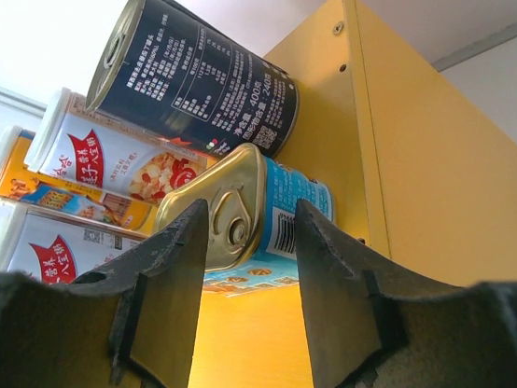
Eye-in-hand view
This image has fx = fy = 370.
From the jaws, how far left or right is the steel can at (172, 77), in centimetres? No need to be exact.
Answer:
4 cm to the left.
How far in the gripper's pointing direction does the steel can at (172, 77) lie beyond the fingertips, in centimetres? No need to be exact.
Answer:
7 cm.
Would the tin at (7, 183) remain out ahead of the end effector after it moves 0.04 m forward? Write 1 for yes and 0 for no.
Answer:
1
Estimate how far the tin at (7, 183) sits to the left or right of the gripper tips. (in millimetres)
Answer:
208 mm to the left.
